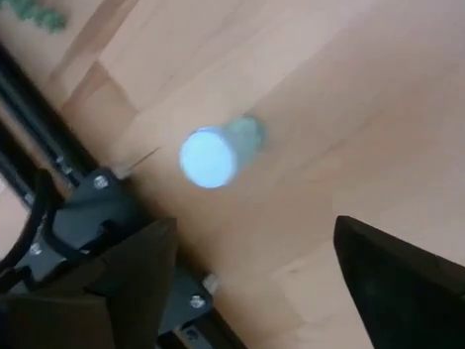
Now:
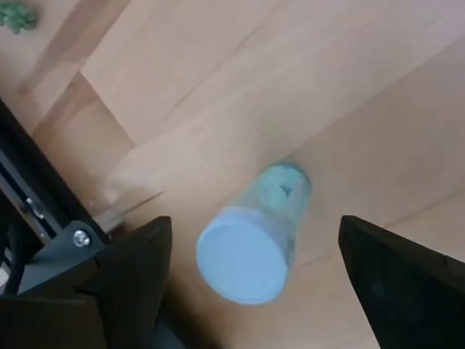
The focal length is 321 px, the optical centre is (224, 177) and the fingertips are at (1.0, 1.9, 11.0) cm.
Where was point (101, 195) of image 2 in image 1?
[114, 155]
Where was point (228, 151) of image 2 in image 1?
[206, 111]
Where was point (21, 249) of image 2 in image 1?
[51, 203]
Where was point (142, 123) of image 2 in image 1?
[144, 95]
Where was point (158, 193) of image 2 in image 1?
[156, 149]
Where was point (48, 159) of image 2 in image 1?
[73, 128]
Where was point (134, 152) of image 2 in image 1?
[138, 118]
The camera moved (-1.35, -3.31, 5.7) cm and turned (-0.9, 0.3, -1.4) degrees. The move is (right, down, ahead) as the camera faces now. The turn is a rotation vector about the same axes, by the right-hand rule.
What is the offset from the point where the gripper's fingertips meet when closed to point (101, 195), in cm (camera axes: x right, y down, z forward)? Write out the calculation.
Same point in image 1: (114, 155)
Lens distortion: small
Without the rotation = (114, 155) rotated by (0.9, -0.3, 1.4) degrees = (113, 147)
Shift in y = 147 − 195 = -48 px
Pixels from centre = 147 − 177 = -30 px
Depth = (focal length × move down − pixels from centre × move ahead) ÷ shift = (321 × (-3.31) − (-30) × 5.7) ÷ (-48) = (-1062.51 − (-171)) ÷ (-48) = -891.51 ÷ (-48) = 18.6 cm
Right of the camera = (x − centre x) × depth ÷ focal length = (101 − 224) × 18.6 ÷ 321 = -7.1 cm
Down from the camera = (y − centre y) × depth ÷ focal length = (195 − 177) × 18.6 ÷ 321 = 1.0 cm
Offset = (right, down, depth) − fingertips = (-7.1, 1.0, 18.6) − (1.0, 1.9, 11.0) = (-8.1, -0.9, 7.6) cm
Between the fingers? no
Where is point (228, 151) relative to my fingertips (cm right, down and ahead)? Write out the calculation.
Same point in image 1: (206, 111)
Lens distortion: small
Without the rotation = (206, 111) rotated by (0.9, -0.3, 1.4) degrees = (206, 105)
Shift in y = 105 − 151 = -46 px
Pixels from centre = 105 − 177 = -72 px
Depth = (focal length × move down − pixels from centre × move ahead) ÷ shift = (321 × (-3.31) − (-72) × 5.7) ÷ (-46) = (-1062.51 − (-410.4)) ÷ (-46) = -652.11 ÷ (-46) = 14.2 cm
Right of the camera = (x − centre x) × depth ÷ focal length = (228 − 224) × 14.2 ÷ 321 = 0.2 cm
Down from the camera = (y − centre y) × depth ÷ focal length = (151 − 177) × 14.2 ÷ 321 = -1.2 cm
Offset = (right, down, depth) − fingertips = (0.2, -1.2, 14.2) − (1.0, 1.9, 11.0) = (-0.8, -3.1, 3.2) cm
Between the fingers? no
